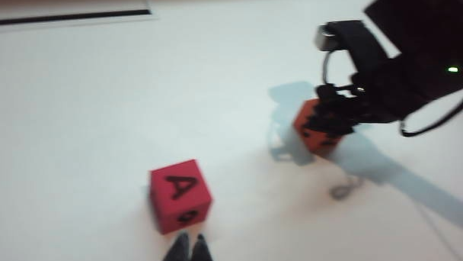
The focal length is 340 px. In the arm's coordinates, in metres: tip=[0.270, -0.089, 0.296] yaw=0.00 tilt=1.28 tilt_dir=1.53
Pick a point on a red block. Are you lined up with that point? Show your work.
Red block: at (179, 191)
Where the gripper would land if lowered straight down: below the picture
Offset right in the picture ≈ -0.004 m
Offset up in the picture ≈ 0.141 m
Picture right, in the arm's axes = (cos(yaw), sin(yaw)) = (cos(0.00), sin(0.00)) = (1.000, 0.000)
Picture up, in the arm's axes = (-sin(yaw), cos(yaw)) = (0.000, 1.000)
Move = offset right × picture right + offset up × picture up = -0.004 × (1.000, 0.000) + 0.141 × (0.000, 1.000) = (-0.004, 0.141) m
New position = tip + move = (0.270, -0.089) + (-0.004, 0.141) = (0.266, 0.052) m
Distance to move = √((-0.004)² + 0.141²) = 0.141 m
Lined up (within 0.02 m)? 0.141 ≥ 0.02, so no
